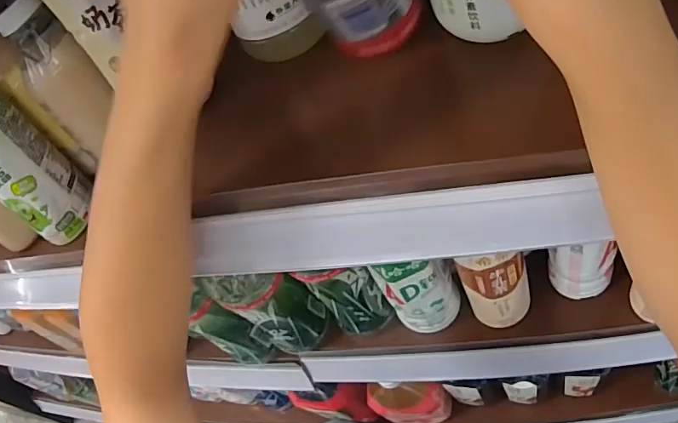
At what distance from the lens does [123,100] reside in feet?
0.64

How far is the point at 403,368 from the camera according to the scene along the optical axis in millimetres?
582

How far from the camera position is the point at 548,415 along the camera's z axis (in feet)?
2.46

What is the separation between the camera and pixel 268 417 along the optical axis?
0.92 metres

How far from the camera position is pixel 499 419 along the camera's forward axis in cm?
76.9

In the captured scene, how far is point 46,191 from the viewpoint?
37.4cm

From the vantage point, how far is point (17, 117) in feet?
1.13

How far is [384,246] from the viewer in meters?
0.27

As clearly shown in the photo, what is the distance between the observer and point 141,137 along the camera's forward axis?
0.645 ft
